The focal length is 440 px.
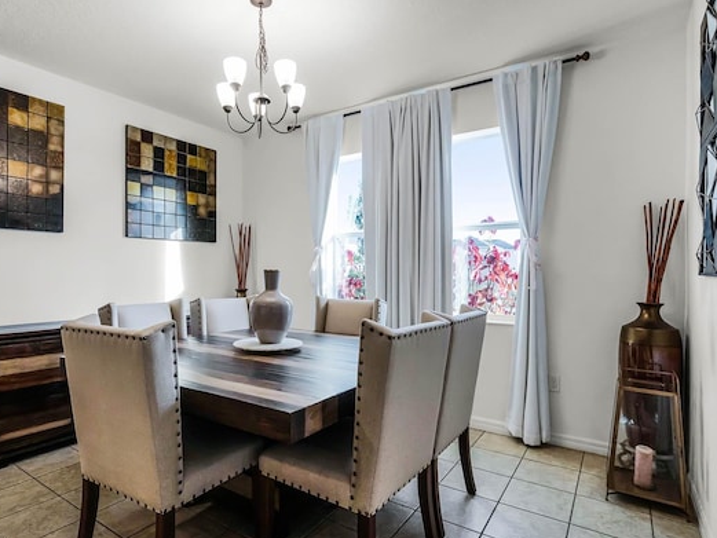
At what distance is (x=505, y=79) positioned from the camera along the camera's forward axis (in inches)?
122

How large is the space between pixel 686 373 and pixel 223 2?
3244mm

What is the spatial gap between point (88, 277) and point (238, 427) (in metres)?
2.57

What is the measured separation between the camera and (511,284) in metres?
3.33

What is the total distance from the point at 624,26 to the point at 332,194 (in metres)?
2.38

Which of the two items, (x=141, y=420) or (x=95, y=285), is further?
(x=95, y=285)

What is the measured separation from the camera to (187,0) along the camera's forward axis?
2.24 meters

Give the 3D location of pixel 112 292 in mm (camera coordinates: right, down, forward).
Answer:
(-2014, 191, 3432)

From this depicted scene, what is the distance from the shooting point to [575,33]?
274 centimetres

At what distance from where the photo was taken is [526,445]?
2961 mm

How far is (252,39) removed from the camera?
8.72ft

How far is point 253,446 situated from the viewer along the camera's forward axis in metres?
1.70

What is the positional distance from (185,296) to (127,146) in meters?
1.42

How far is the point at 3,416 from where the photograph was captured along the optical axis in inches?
96.8

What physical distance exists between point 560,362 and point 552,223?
93 centimetres

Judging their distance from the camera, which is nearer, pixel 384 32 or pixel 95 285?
pixel 384 32

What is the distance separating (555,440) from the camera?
9.81ft

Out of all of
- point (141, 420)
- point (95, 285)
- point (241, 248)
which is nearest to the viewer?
point (141, 420)

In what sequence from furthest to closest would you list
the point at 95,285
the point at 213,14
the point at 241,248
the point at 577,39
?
1. the point at 241,248
2. the point at 95,285
3. the point at 577,39
4. the point at 213,14

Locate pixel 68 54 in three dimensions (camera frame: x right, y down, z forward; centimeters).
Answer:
(-194, -143, 278)

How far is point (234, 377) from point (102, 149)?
271 cm

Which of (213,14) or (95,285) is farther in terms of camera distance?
(95,285)

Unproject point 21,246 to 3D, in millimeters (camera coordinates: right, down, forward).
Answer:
(-2346, -153, 2883)
